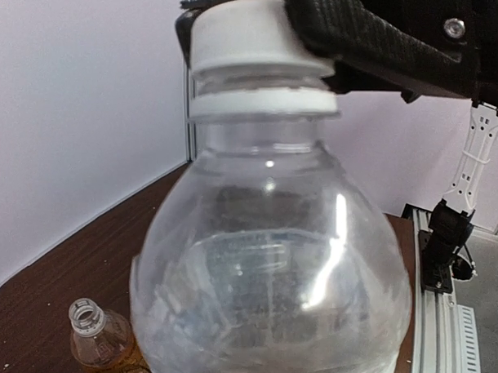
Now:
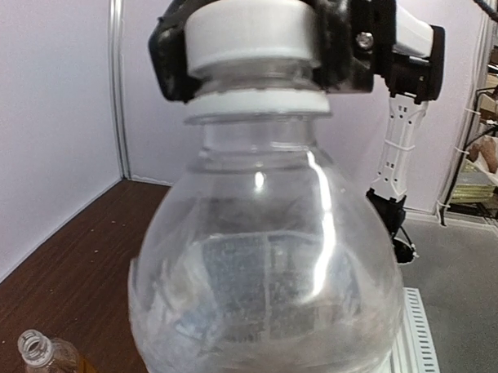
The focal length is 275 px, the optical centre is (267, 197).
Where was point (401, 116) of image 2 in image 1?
[482, 128]
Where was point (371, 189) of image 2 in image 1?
[443, 201]
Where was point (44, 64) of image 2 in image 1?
[119, 42]
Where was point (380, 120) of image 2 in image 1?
[453, 129]
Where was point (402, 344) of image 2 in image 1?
[451, 363]
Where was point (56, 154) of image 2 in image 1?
[125, 130]
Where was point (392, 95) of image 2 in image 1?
[474, 105]
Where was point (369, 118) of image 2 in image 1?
[443, 127]
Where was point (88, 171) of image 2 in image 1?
[155, 150]
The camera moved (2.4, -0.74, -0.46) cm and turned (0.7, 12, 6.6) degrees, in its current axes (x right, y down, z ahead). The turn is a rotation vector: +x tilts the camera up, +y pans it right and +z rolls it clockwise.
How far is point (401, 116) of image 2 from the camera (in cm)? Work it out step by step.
In image 1: (482, 128)
Lens distortion: too large to triangulate
Estimated depth ≈ 42.1 cm
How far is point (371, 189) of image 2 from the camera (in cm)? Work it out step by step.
In image 1: (443, 201)
Lens distortion: too large to triangulate
Estimated depth ≈ 50.2 cm
